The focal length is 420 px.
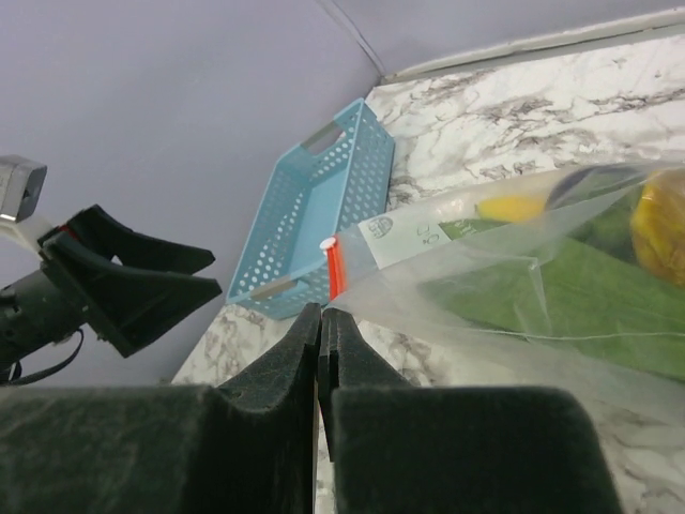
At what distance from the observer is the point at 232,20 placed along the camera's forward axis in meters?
0.702

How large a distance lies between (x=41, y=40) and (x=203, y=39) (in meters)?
0.228

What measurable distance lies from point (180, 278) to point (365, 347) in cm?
25.9

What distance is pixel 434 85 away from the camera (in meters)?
0.656

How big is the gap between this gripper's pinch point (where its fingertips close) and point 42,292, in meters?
0.283

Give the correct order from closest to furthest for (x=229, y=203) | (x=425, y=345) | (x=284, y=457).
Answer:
(x=284, y=457) < (x=425, y=345) < (x=229, y=203)

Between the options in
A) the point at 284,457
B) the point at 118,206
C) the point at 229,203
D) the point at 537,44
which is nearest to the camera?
the point at 284,457

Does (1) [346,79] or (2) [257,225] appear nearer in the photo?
(2) [257,225]

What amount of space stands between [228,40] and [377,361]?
0.758 m

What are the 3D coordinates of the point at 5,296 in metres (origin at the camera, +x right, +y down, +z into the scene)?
(-0.262, 0.029, 0.322)

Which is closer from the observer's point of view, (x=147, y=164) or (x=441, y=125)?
(x=441, y=125)

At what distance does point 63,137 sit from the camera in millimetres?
640

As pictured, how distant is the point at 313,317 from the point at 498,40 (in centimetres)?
60.2

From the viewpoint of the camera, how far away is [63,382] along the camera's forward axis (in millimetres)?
735

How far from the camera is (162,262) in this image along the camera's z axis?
40.9 cm

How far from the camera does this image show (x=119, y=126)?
669 millimetres

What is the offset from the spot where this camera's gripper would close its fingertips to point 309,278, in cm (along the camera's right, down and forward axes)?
(-3.2, 0.4, 32.8)

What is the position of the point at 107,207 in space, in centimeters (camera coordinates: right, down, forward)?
(-39.2, -8.6, 69.2)

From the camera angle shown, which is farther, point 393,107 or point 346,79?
point 346,79

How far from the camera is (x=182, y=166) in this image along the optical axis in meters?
0.728

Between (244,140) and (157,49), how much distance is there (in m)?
0.193

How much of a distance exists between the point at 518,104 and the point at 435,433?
21.05 inches

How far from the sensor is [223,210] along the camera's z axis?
2.554ft

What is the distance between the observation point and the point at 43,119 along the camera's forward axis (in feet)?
2.042

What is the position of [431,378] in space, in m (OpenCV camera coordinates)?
(0.078, 0.107, 0.377)

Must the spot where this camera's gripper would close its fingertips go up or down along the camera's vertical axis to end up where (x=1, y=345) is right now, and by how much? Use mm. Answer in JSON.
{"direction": "down", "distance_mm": 48}

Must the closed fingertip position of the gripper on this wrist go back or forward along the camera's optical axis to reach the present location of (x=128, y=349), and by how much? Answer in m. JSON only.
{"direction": "forward", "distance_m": 0.163}
